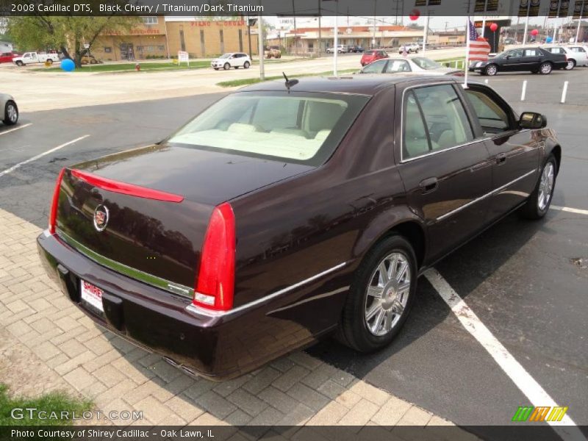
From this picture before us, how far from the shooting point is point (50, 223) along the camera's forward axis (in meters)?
3.21

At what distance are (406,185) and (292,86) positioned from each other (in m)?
1.21

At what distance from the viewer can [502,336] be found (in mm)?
3301

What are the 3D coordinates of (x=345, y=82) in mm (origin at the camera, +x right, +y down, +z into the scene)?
(377, -1001, 3555)

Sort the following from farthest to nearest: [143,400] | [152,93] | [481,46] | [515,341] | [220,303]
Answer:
[152,93]
[481,46]
[515,341]
[143,400]
[220,303]

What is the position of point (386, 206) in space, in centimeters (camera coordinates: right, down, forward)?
(55, -9, 291)

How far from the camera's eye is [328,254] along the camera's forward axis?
2572mm

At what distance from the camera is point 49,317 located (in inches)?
140

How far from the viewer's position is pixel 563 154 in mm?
8984

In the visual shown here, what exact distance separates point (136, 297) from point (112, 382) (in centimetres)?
78

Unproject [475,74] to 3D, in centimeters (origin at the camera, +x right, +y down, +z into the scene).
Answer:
(1183, -953, 3194)

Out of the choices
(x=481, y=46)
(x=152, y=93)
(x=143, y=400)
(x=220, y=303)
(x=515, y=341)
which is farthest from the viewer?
(x=152, y=93)

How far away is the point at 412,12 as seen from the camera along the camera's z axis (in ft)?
99.1

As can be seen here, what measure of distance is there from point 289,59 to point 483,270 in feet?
245

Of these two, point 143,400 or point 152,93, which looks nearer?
point 143,400

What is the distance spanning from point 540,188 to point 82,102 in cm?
1885

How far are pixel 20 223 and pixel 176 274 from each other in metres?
4.11

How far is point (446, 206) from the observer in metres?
3.48

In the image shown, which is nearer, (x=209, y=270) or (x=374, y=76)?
(x=209, y=270)

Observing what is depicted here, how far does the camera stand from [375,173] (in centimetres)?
292

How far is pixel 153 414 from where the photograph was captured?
2.60 m

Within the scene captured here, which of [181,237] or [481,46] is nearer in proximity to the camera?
[181,237]

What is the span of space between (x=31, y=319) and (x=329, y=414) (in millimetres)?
2310
